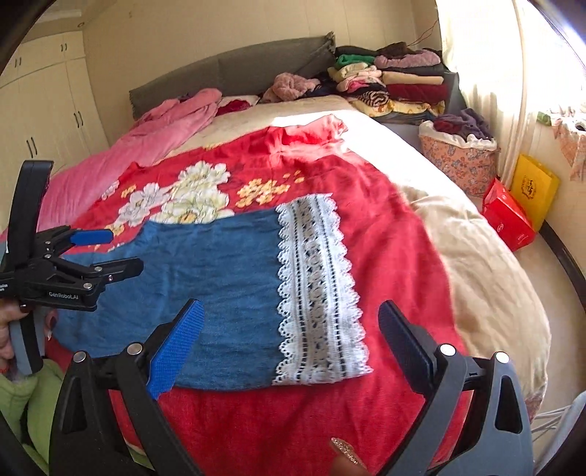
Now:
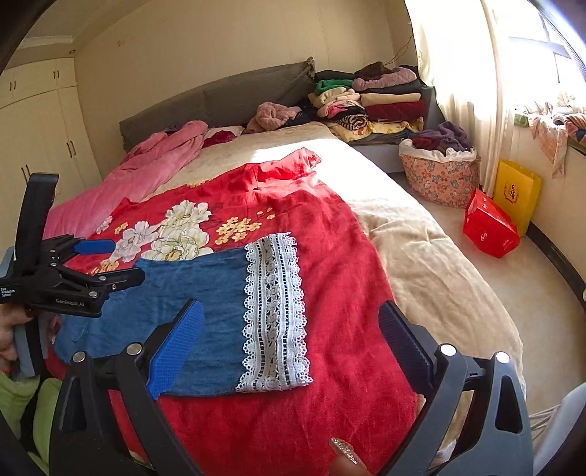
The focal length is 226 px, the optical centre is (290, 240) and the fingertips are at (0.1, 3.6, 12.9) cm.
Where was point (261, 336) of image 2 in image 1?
[302, 315]
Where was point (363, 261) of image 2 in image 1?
[410, 233]
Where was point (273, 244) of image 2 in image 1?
[311, 206]
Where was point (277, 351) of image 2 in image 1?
[328, 334]
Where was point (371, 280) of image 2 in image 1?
[422, 254]
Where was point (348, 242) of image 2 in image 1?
[390, 211]
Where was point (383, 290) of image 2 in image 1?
[436, 266]
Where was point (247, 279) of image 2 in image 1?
[280, 245]
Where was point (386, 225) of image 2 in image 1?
[427, 198]
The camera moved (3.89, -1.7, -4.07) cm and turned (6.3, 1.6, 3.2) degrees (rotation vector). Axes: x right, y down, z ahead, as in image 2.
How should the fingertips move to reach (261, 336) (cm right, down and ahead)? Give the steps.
Same point in image 1: (302, 315)
Lens distortion: too large to triangulate
Estimated depth ~ 21.2 cm
Right of the camera ~ -3.0 cm
Down from the camera ~ 9.7 cm
Offset = (right, down, depth) - fingertips = (-3.0, 9.7, 21.2) - (0.1, 3.6, 12.9) = (-3.1, 6.1, 8.3) cm
Between the fingers? no
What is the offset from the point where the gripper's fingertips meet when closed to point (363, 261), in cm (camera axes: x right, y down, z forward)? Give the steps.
Same point in image 1: (410, 233)
Lens distortion: too large to triangulate
Estimated depth ~ 27.5 cm
Right of the camera ~ 9.2 cm
Down from the camera ~ 2.7 cm
Offset = (right, down, depth) - fingertips = (9.2, 2.7, 27.5) - (0.1, 3.6, 12.9) = (9.1, -0.9, 14.6) cm
Between the fingers? no
